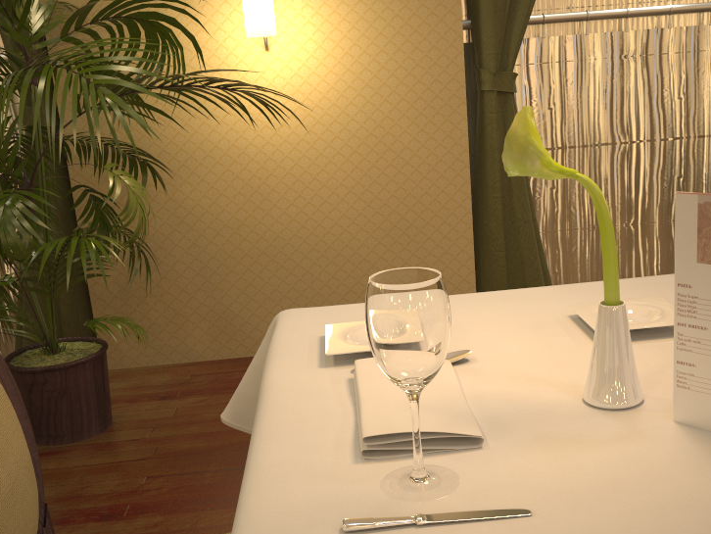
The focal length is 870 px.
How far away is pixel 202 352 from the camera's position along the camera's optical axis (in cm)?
381

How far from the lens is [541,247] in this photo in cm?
383

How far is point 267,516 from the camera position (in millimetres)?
874

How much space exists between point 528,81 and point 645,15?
572 millimetres

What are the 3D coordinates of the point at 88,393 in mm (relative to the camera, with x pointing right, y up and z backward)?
(-925, -440, -3047)

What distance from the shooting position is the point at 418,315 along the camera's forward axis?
0.83m

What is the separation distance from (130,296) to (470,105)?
5.51ft

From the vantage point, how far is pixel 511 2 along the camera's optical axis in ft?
11.7

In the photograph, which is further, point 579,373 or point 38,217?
point 38,217

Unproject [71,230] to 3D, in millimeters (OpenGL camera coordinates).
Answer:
(-1193, 150, -3716)

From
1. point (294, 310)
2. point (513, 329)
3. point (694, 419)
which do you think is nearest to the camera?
point (694, 419)

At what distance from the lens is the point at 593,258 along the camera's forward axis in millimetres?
3952

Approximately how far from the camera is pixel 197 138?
142 inches

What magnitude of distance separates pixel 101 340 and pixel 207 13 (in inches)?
53.1

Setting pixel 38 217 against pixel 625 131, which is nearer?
pixel 38 217

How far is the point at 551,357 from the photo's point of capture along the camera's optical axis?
1.27m

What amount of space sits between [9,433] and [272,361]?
1.28ft

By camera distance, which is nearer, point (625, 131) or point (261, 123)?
point (261, 123)

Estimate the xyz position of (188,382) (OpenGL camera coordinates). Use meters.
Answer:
(-0.68, -0.47, -3.56)

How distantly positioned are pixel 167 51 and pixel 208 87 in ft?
1.79

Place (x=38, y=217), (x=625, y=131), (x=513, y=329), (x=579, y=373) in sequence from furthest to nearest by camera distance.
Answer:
(x=625, y=131) → (x=38, y=217) → (x=513, y=329) → (x=579, y=373)

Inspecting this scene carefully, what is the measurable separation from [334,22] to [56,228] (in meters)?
1.43

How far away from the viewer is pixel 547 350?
1296 mm
